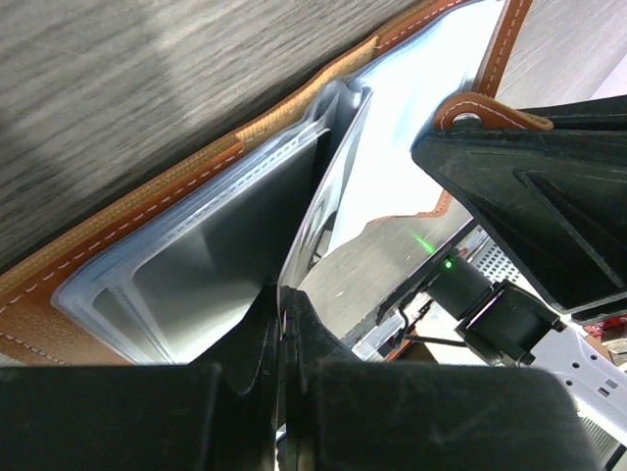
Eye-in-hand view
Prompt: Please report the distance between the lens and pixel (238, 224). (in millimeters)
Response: The depth is 102 mm.

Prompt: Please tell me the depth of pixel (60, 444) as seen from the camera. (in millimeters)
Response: Looks like 29 mm.

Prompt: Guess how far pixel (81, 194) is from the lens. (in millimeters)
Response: Looks like 70 mm.

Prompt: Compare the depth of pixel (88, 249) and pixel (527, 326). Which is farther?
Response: I'd go with pixel (527, 326).

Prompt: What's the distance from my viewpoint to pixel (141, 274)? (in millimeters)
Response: Roughly 84 mm from the viewpoint.

